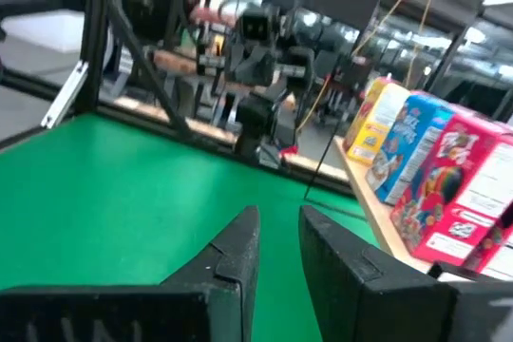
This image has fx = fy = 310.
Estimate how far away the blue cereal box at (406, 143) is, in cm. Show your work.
Real size ~ 12.6 cm
Edge pixels: (375, 192), (436, 98)
Size in pixels = sqrt((436 - 375)**2 + (192 - 98)**2) = 112 px
Depth = focal length * real size / size in pixels = 310 * 12.6 / 112 = 34.9 cm
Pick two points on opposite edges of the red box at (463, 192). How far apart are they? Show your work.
Real size ~ 8.0 cm
Edge pixels: (421, 164), (499, 216)
Size in pixels = sqrt((499 - 421)**2 + (216 - 164)**2) = 94 px
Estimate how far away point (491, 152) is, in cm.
22.8
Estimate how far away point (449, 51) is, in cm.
426.6
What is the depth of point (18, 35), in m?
3.490
